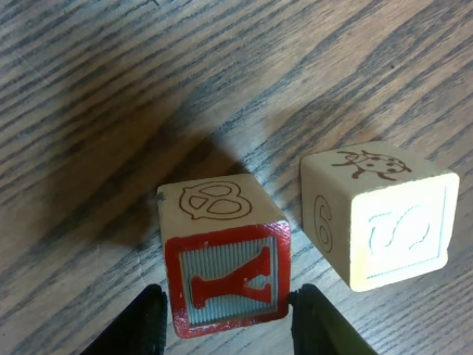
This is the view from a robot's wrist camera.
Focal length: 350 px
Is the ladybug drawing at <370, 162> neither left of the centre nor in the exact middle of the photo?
yes

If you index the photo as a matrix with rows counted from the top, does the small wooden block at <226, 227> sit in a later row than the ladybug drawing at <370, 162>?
yes

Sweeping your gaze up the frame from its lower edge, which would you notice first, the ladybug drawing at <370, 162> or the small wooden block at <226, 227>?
the small wooden block

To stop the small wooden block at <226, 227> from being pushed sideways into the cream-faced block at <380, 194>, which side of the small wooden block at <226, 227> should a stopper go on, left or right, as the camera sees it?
right

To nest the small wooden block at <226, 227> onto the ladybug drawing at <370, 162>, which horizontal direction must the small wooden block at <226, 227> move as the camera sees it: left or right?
right

